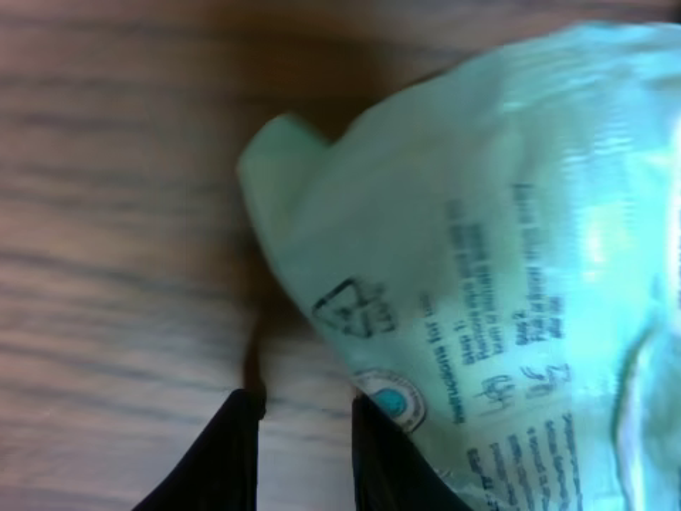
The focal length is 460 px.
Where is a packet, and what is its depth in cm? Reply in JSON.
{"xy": [461, 229], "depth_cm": 7.4}
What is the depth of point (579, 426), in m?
0.087
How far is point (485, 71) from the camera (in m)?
0.074
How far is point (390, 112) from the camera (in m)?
0.077
